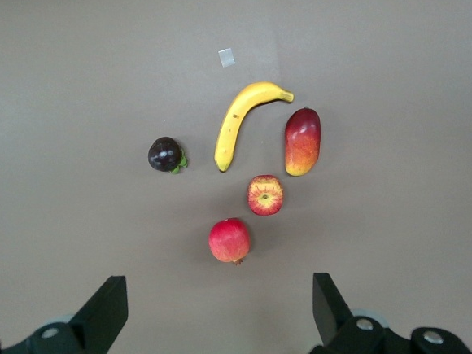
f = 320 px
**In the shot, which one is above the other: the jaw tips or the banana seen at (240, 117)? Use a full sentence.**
In the shot, the banana seen at (240, 117) is above the jaw tips.

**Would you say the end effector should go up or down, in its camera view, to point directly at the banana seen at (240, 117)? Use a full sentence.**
Seen from the hand camera, aiming at the banana seen at (240, 117) calls for a shift up.

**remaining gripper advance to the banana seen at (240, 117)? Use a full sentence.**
The approach depth from the fingertips to the banana seen at (240, 117) is about 0.402 meters.

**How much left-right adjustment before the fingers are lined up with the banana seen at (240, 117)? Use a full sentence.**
The side offset from the fingertips to the banana seen at (240, 117) works out to 0.007 meters right.

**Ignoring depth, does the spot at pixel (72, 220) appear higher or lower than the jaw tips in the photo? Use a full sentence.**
In the photo, the spot at pixel (72, 220) appears higher than the jaw tips.

